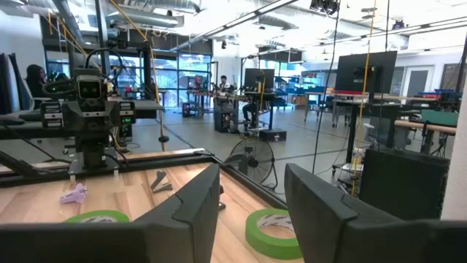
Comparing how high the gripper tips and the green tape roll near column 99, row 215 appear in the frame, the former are higher.
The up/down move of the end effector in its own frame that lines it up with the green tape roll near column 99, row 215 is 242 mm down.
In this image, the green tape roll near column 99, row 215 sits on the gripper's left.
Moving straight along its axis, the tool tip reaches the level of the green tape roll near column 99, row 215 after 258 mm.
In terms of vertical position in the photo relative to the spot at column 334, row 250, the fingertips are further up.
